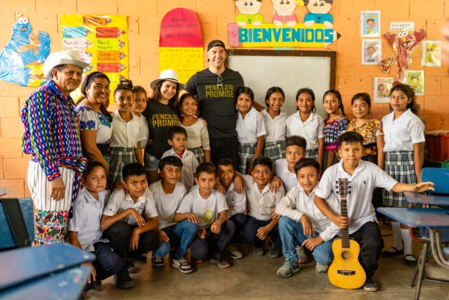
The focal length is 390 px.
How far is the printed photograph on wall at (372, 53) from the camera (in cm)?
414.1
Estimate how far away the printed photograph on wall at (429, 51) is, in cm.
421.1
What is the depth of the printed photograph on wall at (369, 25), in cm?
410.5
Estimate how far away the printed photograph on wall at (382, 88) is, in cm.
418.8
